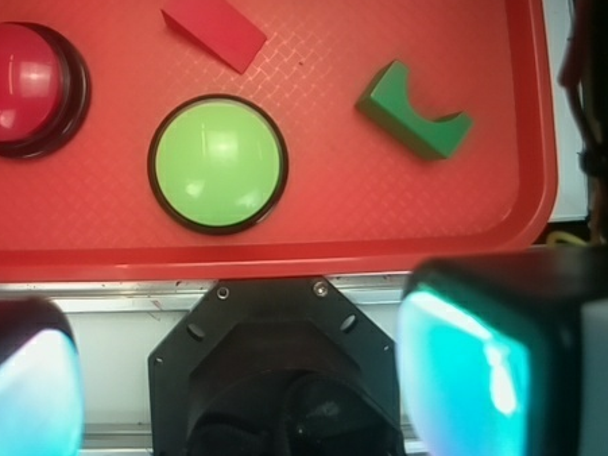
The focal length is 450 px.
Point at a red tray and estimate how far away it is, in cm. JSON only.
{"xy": [507, 41], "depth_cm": 29.8}
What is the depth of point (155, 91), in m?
0.29
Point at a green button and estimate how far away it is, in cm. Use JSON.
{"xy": [219, 163], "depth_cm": 25.3}
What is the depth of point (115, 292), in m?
0.28
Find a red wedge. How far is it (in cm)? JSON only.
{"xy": [216, 20], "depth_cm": 27.4}
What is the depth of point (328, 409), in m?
0.20
